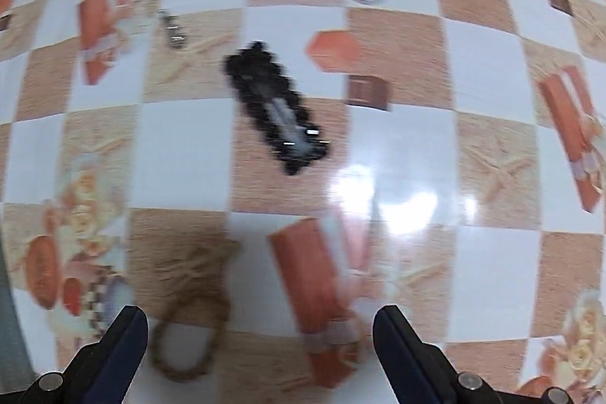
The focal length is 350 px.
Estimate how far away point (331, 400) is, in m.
0.175
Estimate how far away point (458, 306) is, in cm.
16.6
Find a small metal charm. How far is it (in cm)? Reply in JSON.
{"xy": [176, 37], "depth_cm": 19.9}
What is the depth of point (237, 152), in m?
0.190
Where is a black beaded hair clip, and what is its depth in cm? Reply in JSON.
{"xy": [275, 110], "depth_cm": 18.0}
